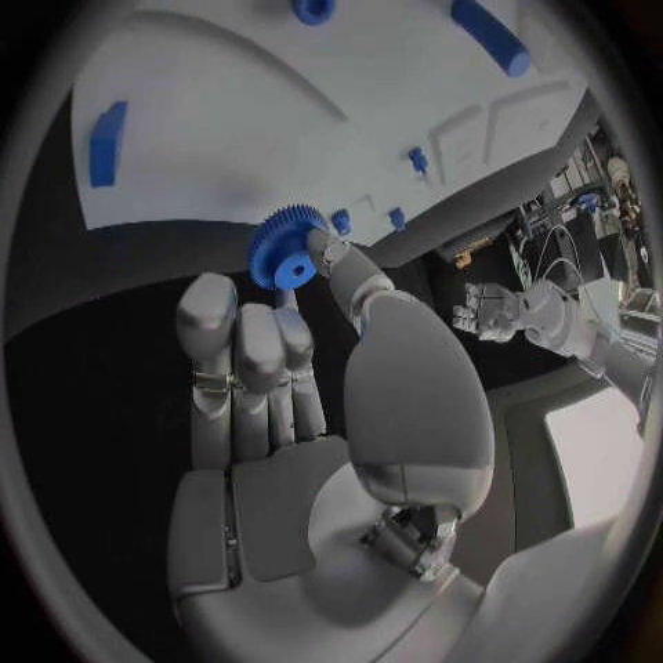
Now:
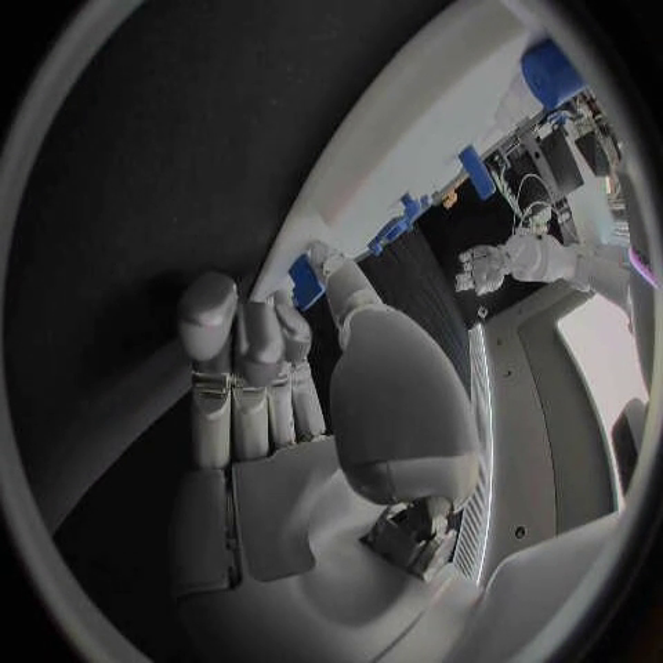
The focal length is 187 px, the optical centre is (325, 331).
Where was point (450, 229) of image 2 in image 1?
[457, 292]
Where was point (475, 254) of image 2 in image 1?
[486, 293]
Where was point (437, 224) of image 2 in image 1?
[445, 282]
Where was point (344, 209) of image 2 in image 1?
moved
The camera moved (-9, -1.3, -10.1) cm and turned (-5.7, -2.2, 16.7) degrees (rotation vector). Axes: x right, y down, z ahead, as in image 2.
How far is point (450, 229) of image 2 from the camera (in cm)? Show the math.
In image 1: (457, 292)
Lens distortion: too large to triangulate
Depth by eye ~ 213.5 cm
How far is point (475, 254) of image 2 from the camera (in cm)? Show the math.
In image 1: (486, 293)
Lens distortion: too large to triangulate
Depth by eye ~ 31.4 cm
